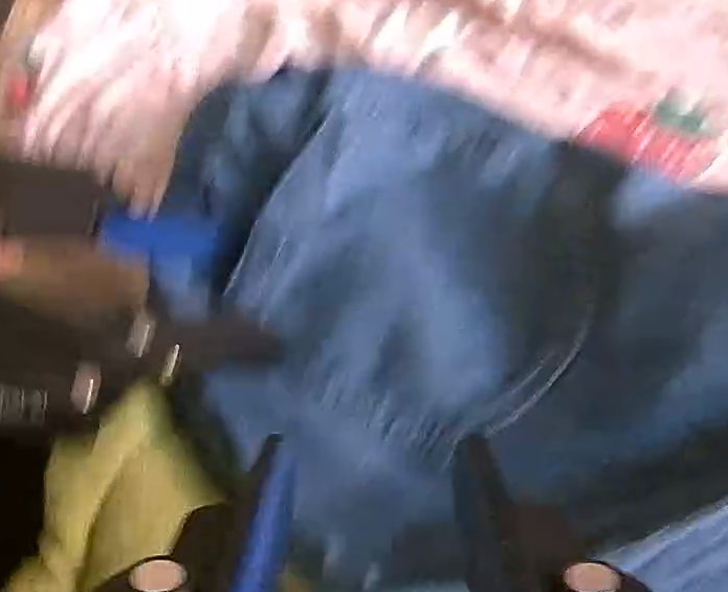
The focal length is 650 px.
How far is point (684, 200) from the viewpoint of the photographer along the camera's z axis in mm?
172

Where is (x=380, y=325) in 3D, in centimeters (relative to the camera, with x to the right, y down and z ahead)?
(0.5, 0.9, 19.9)

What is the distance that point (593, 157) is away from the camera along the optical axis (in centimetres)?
19.8

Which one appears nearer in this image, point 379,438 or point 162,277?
point 379,438

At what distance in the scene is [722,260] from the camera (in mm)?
152

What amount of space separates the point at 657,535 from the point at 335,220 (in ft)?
0.465

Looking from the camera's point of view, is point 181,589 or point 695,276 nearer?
point 181,589

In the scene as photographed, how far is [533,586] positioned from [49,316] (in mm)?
137

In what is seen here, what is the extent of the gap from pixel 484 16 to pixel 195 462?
11.10 inches

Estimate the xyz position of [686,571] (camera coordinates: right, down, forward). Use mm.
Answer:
(78, 67, 133)

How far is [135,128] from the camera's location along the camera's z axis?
1.168ft

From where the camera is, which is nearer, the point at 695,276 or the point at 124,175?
the point at 695,276

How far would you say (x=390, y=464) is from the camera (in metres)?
0.173

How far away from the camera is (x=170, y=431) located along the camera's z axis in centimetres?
20.4

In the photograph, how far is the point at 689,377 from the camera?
149 millimetres

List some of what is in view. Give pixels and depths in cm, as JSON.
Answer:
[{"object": "denim", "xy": [578, 347], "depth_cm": 17.2}]

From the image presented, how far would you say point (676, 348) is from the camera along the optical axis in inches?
5.98

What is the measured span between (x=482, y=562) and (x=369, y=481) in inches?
3.21
